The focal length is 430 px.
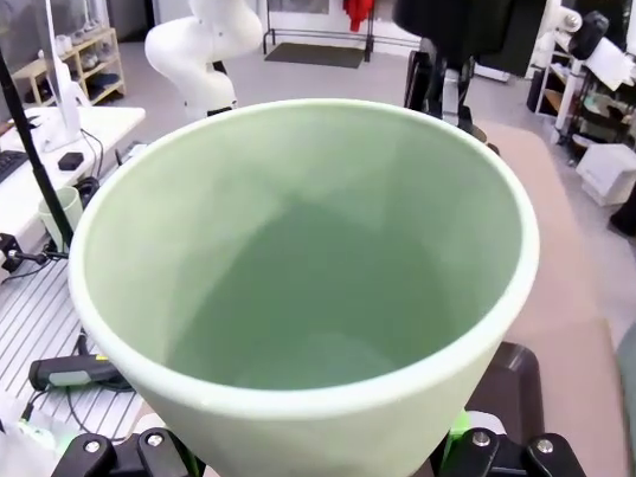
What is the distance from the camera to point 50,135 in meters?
1.06

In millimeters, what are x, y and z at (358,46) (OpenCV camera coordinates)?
(422, -1986, 4124)

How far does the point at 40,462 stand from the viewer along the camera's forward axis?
440 millimetres

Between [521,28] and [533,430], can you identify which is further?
[533,430]

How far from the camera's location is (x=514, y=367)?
0.47 m

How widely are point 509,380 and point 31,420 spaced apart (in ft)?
2.22

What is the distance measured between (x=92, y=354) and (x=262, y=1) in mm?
4279

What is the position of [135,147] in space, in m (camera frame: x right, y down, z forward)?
(-0.524, -0.267, 1.142)

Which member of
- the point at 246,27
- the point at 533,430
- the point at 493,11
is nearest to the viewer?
the point at 493,11

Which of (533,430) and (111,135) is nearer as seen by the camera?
(533,430)

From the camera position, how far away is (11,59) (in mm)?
2416

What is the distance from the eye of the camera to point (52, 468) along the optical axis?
46.4 centimetres

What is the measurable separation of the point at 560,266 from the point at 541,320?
13.2 centimetres

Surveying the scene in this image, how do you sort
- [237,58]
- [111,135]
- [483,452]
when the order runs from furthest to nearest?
[237,58], [111,135], [483,452]

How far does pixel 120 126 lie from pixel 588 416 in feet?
4.16

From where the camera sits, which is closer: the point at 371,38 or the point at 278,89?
the point at 278,89

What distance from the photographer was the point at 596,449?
1.273 feet

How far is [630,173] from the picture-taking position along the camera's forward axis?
6.791 feet

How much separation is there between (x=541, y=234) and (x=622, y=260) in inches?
69.08

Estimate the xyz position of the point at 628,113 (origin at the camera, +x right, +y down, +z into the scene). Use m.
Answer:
(2.151, -0.887, 2.330)

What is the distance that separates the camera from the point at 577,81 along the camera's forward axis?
2481mm

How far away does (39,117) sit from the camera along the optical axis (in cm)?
119.1

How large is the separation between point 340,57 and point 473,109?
4.856ft
